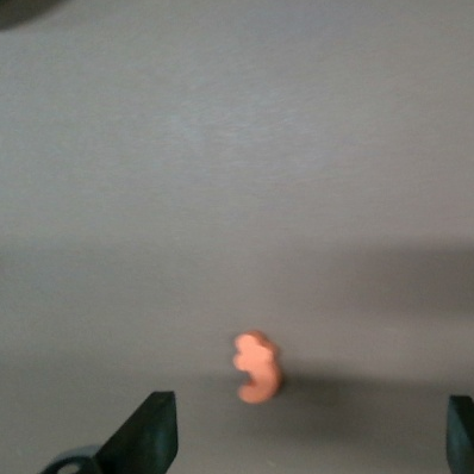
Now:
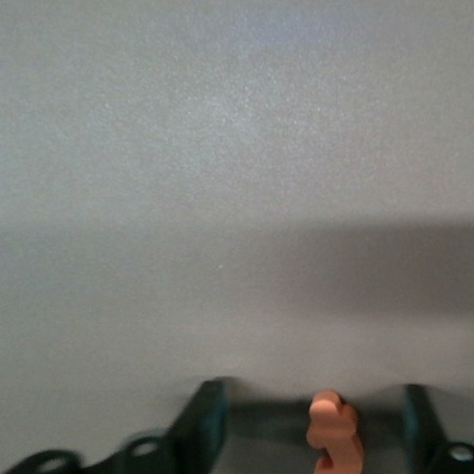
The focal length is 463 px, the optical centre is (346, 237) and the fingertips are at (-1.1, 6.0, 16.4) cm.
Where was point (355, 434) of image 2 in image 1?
[272, 360]
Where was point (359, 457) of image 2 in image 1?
[275, 377]
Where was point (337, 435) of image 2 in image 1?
[257, 360]
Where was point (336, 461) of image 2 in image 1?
[256, 380]
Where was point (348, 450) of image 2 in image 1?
[266, 372]
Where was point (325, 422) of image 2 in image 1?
[247, 350]
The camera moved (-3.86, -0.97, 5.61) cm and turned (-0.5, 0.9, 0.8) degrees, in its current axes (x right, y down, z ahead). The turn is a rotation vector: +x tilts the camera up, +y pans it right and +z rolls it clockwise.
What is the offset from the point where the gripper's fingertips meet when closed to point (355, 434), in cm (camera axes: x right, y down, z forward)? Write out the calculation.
In image 1: (272, 360)
Lens distortion: small
With the camera's turn undone = (272, 360) rotated by (0.5, -0.9, -0.8) degrees = (266, 357)
Shift in x = 266 - 355 = -89 px
Pixels from centre = 266 - 346 = -80 px
Depth = (focal length * move right - pixels from centre * move ahead) / shift = (463 * (-3.86) - (-80) * 5.61) / (-89) = (-1787.18 - (-448.8)) / (-89) = -1338.38 / (-89) = 15.0 cm
Right of the camera = (x - centre x) * depth / focal length = (355 - 346) * 15.0 / 463 = 0.3 cm
Down from the camera = (y - centre y) * depth / focal length = (434 - 237) * 15.0 / 463 = 6.4 cm
Offset = (right, down, depth) - fingertips = (0.3, 6.4, 15.0) - (-1.1, 6.0, 16.4) = (1.4, 0.4, -1.4) cm
Is that point where the fingertips would close? yes
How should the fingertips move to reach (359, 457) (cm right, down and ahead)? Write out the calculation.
In image 1: (275, 377)
Lens distortion: small
With the camera's turn undone = (275, 377) rotated by (0.5, -0.9, -0.8) degrees = (270, 374)
Shift in x = 270 - 359 = -89 px
Pixels from centre = 270 - 346 = -76 px
Depth = (focal length * move right - pixels from centre * move ahead) / shift = (463 * (-3.86) - (-76) * 5.61) / (-89) = (-1787.18 - (-426.36)) / (-89) = -1360.82 / (-89) = 15.3 cm
Right of the camera = (x - centre x) * depth / focal length = (359 - 346) * 15.3 / 463 = 0.4 cm
Down from the camera = (y - centre y) * depth / focal length = (457 - 237) * 15.3 / 463 = 7.3 cm
Offset = (right, down, depth) - fingertips = (0.4, 7.3, 15.3) - (-1.1, 6.0, 16.4) = (1.5, 1.3, -1.1) cm
Is that point where the fingertips would close? maybe
